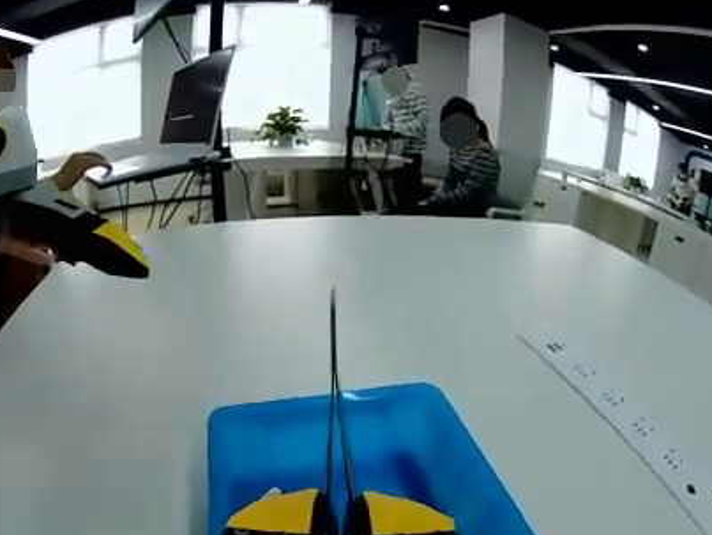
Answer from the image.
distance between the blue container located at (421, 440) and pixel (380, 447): 2.4 centimeters.
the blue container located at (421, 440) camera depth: 19.1 centimeters.
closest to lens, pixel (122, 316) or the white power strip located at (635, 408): The white power strip located at (635, 408).
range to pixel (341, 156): 209.4 centimeters.
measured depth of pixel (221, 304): 37.2 centimeters.
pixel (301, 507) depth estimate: 8.6 centimeters.
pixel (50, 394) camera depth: 21.3 centimeters.
